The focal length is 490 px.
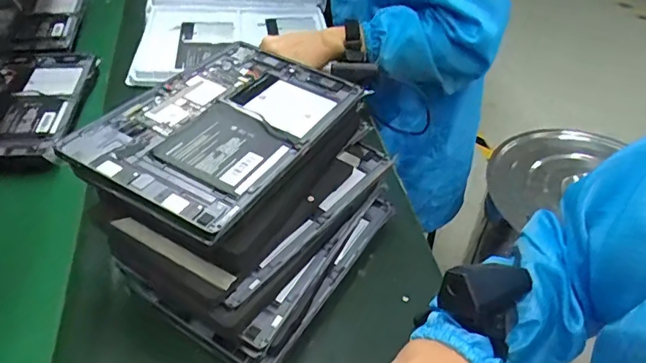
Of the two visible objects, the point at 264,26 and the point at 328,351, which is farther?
the point at 264,26

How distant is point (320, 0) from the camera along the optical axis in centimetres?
104.7

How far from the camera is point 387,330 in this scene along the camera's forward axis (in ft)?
1.638

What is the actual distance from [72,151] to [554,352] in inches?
16.88

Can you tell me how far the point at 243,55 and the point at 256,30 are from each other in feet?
1.414

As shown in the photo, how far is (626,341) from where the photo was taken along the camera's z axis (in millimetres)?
290

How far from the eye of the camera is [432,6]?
2.440ft

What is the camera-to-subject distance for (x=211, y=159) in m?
0.415

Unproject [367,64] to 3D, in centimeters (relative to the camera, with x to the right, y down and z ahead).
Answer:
(6.7, -17.7, 74.1)

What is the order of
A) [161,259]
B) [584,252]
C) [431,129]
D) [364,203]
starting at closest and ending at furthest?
[584,252]
[161,259]
[364,203]
[431,129]

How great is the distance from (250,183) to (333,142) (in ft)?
0.449

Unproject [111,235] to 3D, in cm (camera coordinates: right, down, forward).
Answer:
(-19.0, 4.8, 44.0)

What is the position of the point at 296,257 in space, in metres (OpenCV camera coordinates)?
(-0.025, 0.071, 0.452)

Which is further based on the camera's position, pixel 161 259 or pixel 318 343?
pixel 318 343

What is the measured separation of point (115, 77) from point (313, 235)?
545 millimetres

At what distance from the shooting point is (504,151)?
109.3 cm

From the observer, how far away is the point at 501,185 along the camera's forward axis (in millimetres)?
996

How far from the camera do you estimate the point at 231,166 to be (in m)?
0.414

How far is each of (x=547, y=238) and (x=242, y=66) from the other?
1.176 feet

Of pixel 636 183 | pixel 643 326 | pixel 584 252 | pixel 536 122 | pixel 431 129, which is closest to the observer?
pixel 643 326

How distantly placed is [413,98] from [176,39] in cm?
45.1

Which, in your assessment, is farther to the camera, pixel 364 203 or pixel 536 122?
pixel 536 122

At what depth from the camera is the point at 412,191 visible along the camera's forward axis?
1.031 meters
